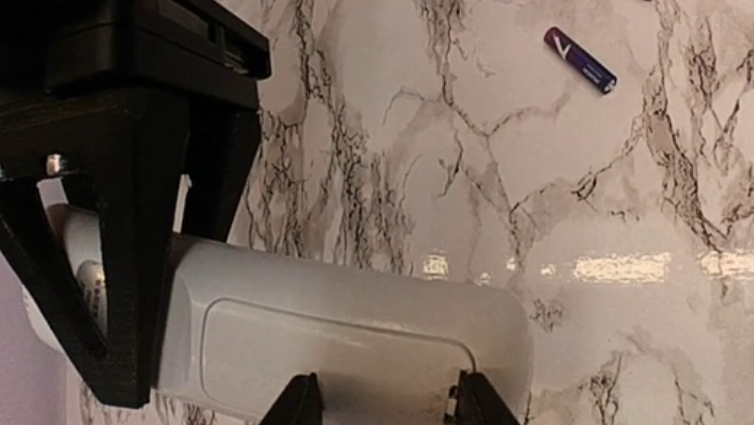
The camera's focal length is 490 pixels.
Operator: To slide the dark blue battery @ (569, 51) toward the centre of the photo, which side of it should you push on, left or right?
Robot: right
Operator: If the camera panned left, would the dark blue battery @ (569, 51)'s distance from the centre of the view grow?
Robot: yes
